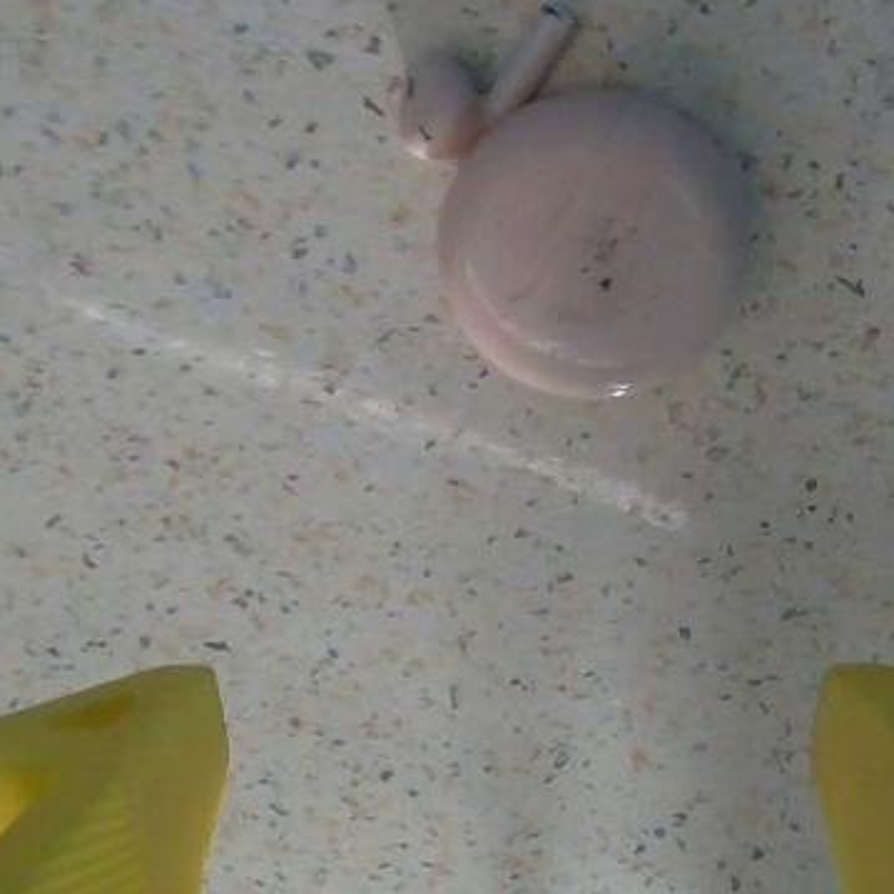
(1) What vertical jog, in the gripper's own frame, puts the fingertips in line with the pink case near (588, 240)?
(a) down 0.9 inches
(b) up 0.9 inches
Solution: (b) up 0.9 inches
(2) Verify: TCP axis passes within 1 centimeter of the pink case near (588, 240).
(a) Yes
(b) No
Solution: (b) No
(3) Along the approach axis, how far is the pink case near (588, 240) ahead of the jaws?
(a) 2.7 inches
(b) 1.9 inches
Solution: (a) 2.7 inches
